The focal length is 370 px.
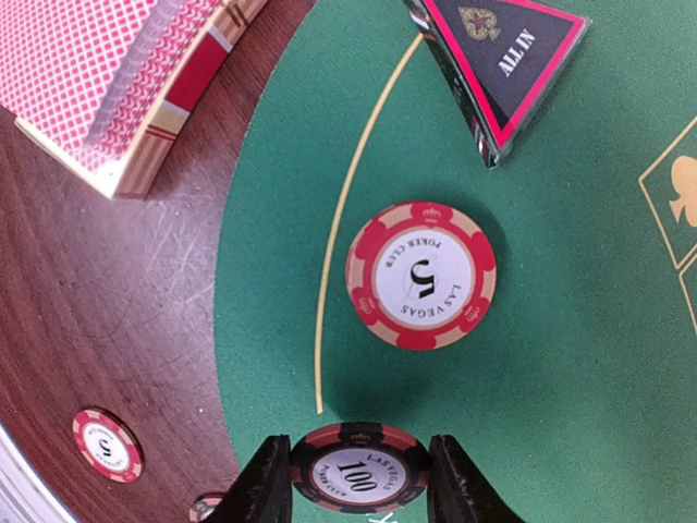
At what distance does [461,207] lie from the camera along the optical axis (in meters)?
0.110

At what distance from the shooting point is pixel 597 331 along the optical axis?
11.4 cm

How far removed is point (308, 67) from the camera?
0.105m

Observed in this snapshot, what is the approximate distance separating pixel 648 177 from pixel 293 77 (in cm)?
13.2

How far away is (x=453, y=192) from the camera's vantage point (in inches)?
4.30

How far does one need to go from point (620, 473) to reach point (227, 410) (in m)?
0.178

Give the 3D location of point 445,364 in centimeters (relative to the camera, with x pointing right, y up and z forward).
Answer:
(3.0, -3.5, 11.6)

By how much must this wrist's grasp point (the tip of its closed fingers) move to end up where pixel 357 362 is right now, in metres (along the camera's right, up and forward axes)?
(0.000, 0.021, 0.025)

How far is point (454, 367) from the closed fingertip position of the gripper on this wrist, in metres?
0.044

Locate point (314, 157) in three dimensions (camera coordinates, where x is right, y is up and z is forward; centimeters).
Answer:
(-1.2, 3.1, 10.9)

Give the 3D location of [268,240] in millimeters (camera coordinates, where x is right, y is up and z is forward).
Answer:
(-27, 6, 113)

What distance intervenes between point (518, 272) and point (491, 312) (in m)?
0.016

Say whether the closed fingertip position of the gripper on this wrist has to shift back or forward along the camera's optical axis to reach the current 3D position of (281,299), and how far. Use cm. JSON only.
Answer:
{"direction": "forward", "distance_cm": 2.3}

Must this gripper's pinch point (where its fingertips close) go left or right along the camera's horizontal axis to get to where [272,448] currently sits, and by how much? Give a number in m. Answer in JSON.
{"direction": "left", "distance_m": 0.022}

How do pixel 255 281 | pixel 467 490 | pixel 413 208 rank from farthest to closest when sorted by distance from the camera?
pixel 255 281 > pixel 413 208 > pixel 467 490

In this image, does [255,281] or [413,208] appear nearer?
[413,208]

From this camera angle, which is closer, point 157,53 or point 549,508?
point 157,53

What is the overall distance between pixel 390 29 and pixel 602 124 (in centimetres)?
8.0

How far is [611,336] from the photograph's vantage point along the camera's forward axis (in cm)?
11.4

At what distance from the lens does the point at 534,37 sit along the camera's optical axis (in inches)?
3.61

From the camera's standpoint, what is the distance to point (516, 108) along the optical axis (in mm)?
95

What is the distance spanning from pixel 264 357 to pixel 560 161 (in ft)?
0.388

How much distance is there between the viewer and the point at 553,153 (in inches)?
4.18

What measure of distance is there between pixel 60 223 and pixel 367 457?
0.465ft

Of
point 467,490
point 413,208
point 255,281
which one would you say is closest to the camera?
point 467,490

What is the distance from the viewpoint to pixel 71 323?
0.122 metres
